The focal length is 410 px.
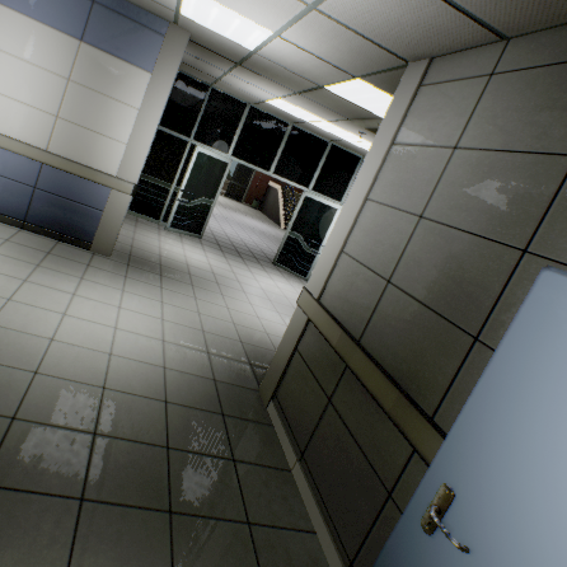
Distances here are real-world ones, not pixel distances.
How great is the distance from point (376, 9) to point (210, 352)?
3.44 m

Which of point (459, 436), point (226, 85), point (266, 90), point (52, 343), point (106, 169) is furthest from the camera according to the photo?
point (226, 85)

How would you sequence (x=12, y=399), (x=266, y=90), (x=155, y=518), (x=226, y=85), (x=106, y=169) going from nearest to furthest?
(x=155, y=518) < (x=12, y=399) < (x=106, y=169) < (x=266, y=90) < (x=226, y=85)

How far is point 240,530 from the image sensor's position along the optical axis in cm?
255

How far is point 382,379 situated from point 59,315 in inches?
116

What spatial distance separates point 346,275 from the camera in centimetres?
341

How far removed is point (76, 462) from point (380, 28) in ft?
11.8

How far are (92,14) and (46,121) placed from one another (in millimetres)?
1464

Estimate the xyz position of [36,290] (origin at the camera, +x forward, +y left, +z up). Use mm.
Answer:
(3939, 2528, -64)

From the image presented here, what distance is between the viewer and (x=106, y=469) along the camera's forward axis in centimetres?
246

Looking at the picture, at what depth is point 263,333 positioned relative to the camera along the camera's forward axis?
5618 millimetres

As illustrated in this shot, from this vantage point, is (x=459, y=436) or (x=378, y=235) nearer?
(x=459, y=436)

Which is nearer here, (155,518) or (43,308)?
(155,518)

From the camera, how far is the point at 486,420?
1793 mm

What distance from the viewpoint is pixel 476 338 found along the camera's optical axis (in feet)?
7.20

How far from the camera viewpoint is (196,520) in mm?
2458

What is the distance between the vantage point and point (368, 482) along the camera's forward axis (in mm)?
2579

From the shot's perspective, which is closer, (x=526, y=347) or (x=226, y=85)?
(x=526, y=347)

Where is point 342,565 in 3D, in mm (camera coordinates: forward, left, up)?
(2556, -319, -1595)

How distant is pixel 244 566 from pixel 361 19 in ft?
11.9

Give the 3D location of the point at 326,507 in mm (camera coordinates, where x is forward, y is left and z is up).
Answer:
(2841, -256, -1435)

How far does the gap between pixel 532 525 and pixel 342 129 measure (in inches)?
275

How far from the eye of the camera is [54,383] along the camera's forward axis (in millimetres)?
2890
